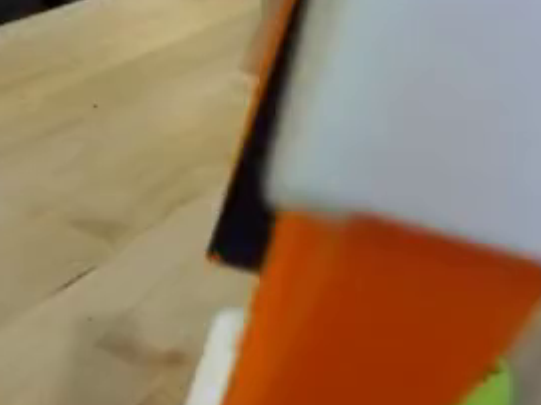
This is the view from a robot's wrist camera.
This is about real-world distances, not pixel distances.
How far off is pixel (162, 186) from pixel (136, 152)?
In the real scene, pixel (136, 152) and pixel (162, 186) are separated by 4.9 centimeters, point to point.
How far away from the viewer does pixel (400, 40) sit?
The image puts pixel (400, 40) at a depth of 7.3 centimeters.
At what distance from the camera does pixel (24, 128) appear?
The camera's distance to pixel (24, 128) comes out to 56.7 centimeters.
